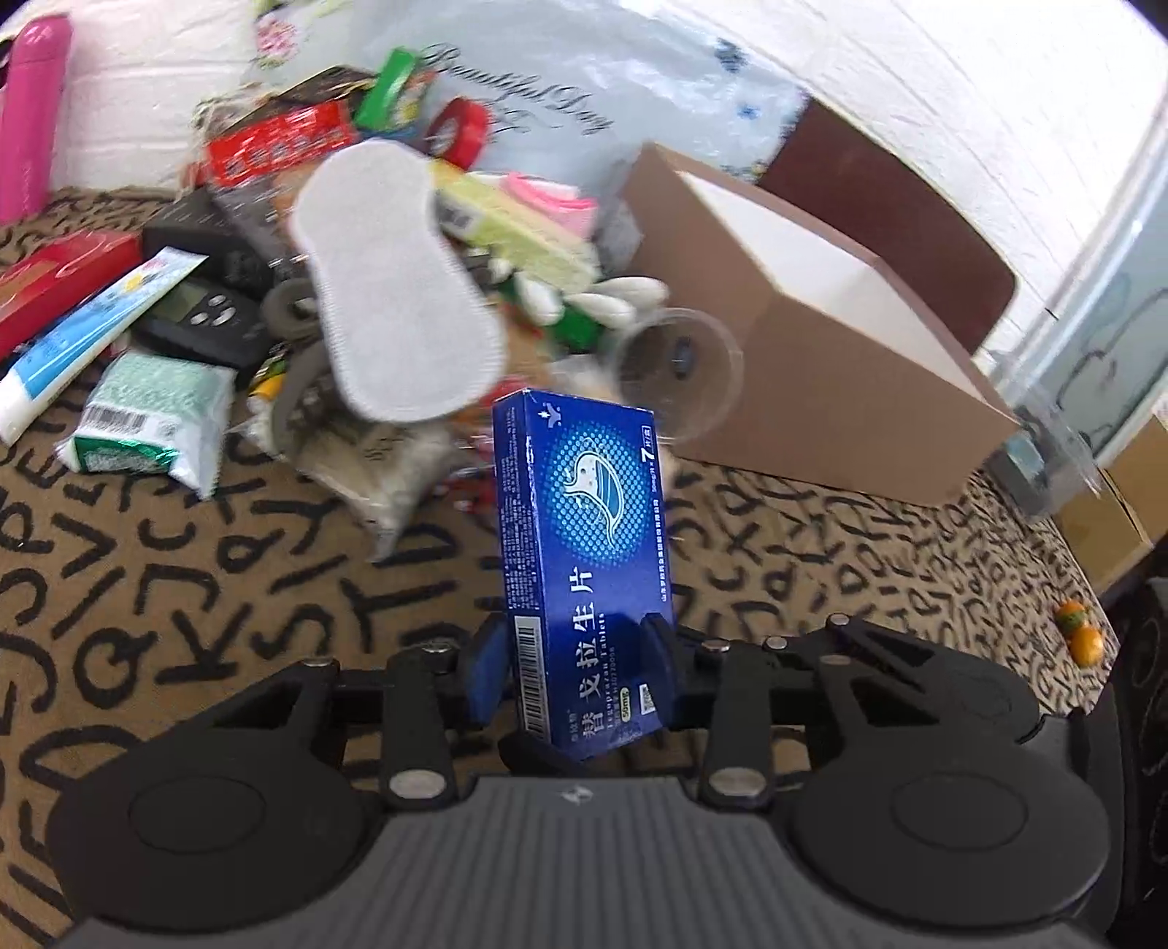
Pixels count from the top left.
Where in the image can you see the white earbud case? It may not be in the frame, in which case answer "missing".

missing

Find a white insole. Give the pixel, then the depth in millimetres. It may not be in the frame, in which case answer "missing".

(394, 291), 182 millimeters

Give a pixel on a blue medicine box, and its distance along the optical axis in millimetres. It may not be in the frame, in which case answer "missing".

(584, 562), 143 millimeters

